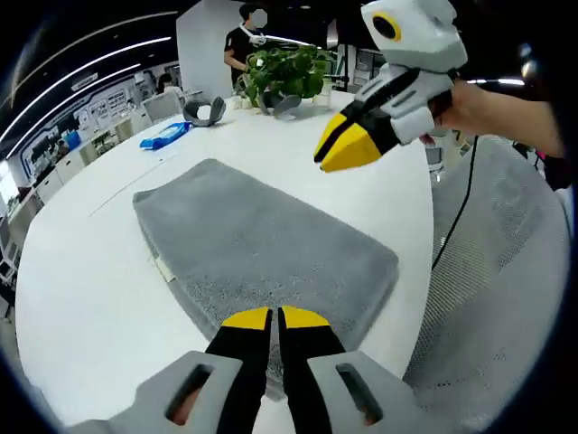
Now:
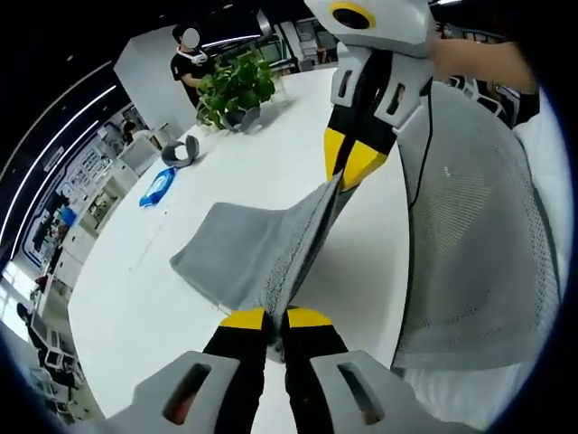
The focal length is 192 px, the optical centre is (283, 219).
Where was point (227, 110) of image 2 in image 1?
[267, 90]
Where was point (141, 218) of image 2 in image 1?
[135, 158]
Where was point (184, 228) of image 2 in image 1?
[172, 179]
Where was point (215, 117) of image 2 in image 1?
[252, 93]
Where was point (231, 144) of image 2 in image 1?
[258, 122]
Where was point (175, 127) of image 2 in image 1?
[208, 97]
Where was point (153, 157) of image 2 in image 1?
[175, 117]
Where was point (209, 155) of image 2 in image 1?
[231, 124]
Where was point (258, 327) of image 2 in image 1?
on the gripper
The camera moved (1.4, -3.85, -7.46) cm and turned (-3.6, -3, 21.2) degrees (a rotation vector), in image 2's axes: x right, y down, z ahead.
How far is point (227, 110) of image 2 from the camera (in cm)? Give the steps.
Match in image 1: (267, 90)
Lens distortion: too large to triangulate
Estimated depth ≈ 65.6 cm
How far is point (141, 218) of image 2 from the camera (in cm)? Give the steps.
Match in image 1: (135, 158)
Lens distortion: too large to triangulate
Estimated depth ≈ 54.1 cm
